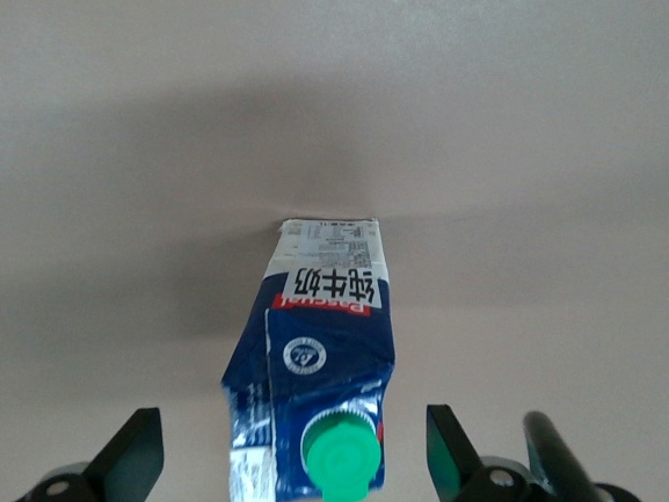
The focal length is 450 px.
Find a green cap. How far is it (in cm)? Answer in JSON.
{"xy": [342, 453], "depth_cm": 17.4}
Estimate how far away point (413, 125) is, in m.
0.325
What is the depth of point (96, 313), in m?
0.391
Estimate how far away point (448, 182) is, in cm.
34.1
